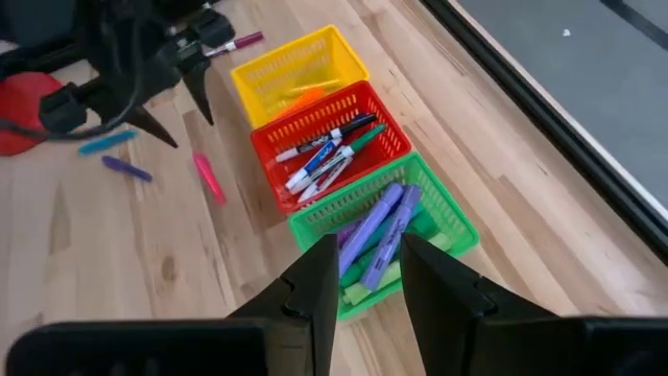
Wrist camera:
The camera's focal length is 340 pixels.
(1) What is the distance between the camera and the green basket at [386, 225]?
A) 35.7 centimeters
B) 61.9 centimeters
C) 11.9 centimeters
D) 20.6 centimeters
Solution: A
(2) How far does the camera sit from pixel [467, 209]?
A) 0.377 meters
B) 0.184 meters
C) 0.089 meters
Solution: A
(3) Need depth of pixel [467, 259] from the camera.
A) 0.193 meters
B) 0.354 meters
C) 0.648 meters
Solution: B
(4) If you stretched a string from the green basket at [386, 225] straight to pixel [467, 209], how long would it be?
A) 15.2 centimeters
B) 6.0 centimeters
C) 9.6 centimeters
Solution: C
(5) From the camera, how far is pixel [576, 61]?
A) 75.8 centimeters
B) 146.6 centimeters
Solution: B
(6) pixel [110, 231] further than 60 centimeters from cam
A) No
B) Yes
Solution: A
